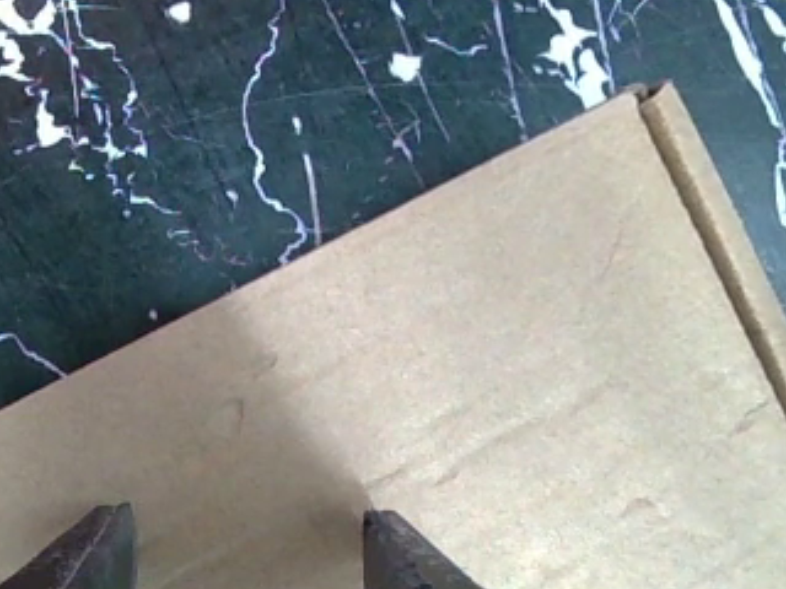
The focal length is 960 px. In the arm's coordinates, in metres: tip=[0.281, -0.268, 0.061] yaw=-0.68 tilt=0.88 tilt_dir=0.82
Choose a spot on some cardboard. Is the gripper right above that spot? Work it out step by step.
Cardboard: at (546, 364)
Going straight down, the gripper lands at: (245, 531)
Offset right in the image ≈ 0.048 m
Offset up in the image ≈ 0.027 m
Image right, in the arm's axes = (cos(yaw), sin(yaw)) = (cos(-0.68), sin(-0.68)) = (0.778, -0.629)
Image up, in the arm's axes = (-sin(yaw), cos(yaw)) = (0.629, 0.778)
Move = offset right × image right + offset up × image up = 0.048 × (0.778, -0.629) + 0.027 × (0.629, 0.778) = (0.054, -0.009) m
Goal = tip + move = (0.281, -0.268) + (0.054, -0.009) = (0.335, -0.277) m
Distance to move = √(0.054² + (-0.009)²) = 0.055 m
Lined up (within 0.02 m)? 0.055 ≥ 0.02, so no
